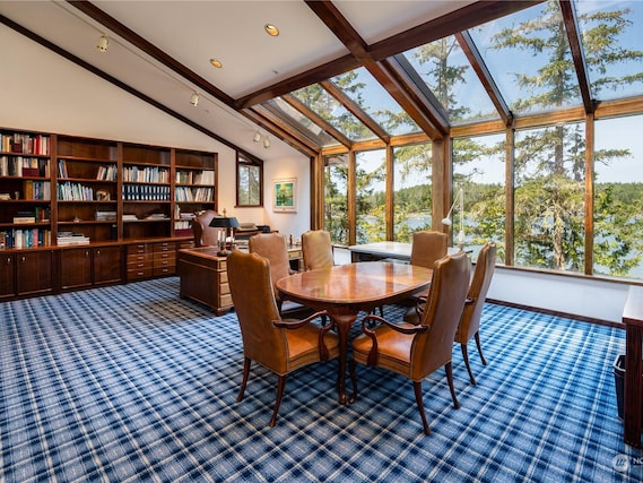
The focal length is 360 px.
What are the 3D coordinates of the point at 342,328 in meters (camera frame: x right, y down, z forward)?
(0.15, 0.58, 2.43)

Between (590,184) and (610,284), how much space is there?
1.11 metres

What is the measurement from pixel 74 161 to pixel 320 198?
4087mm

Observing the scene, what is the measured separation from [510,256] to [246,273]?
12.4ft

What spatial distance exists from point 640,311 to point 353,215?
473 centimetres

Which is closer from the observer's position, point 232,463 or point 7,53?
point 232,463

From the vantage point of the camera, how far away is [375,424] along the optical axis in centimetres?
220

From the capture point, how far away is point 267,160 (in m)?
8.13

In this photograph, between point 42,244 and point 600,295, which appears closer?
point 600,295

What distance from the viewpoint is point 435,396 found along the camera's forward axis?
252 centimetres

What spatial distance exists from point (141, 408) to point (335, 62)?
384cm

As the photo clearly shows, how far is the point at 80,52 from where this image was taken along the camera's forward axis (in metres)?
5.66

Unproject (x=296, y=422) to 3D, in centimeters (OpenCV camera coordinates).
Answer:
(-15, 111, 225)

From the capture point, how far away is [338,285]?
2.85 metres

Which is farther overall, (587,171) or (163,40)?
(163,40)

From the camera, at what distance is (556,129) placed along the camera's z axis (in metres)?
4.18

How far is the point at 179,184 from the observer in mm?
6815

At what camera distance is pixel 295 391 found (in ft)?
8.54

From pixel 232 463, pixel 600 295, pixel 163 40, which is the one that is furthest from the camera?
pixel 163 40

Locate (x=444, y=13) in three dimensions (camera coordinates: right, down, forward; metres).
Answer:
(1.07, -1.98, 3.13)

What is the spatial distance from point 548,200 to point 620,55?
1571 millimetres

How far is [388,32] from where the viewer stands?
11.5 ft

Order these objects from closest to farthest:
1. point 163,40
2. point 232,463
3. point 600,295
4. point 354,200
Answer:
1. point 232,463
2. point 600,295
3. point 163,40
4. point 354,200
